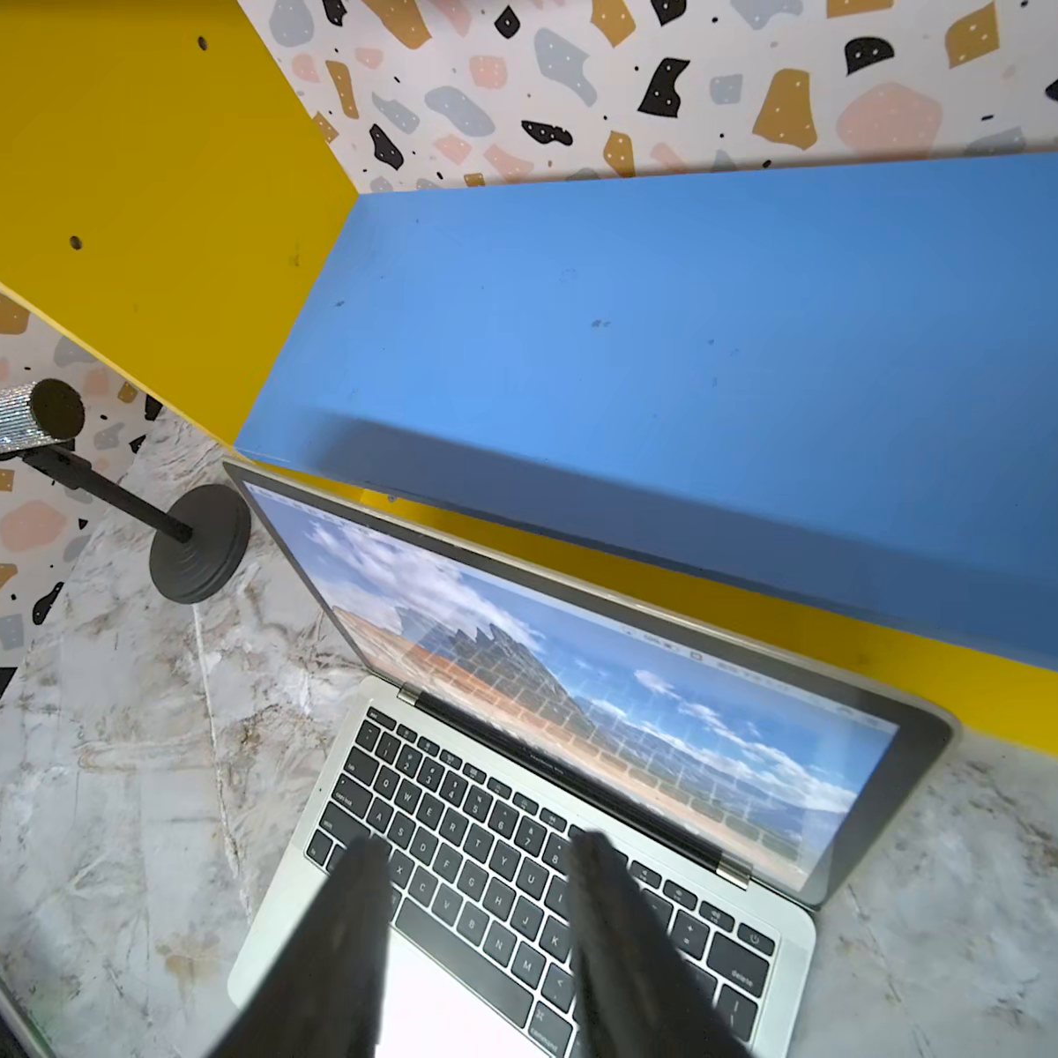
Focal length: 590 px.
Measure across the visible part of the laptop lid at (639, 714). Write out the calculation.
Physical size ≈ 29.7 cm
Endpoints: (305, 581), (892, 815)
Apparent size = √((892 - 305)² + (815 - 581)²) = 632 px
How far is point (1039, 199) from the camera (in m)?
0.237
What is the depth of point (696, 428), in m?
0.264
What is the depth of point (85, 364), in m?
0.670
